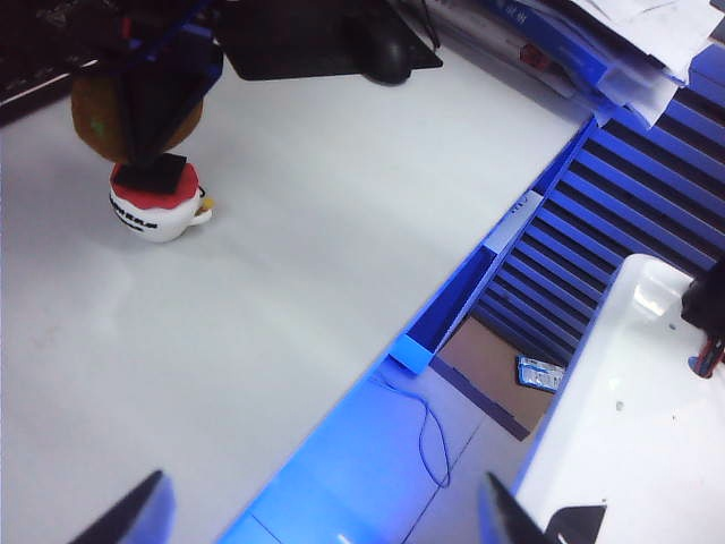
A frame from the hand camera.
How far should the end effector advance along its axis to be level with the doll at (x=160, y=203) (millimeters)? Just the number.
232
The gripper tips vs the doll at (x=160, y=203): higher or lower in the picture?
lower
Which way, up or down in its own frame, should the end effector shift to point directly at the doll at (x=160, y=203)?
down
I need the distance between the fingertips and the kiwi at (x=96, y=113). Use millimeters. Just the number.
238
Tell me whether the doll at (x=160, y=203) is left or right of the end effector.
left
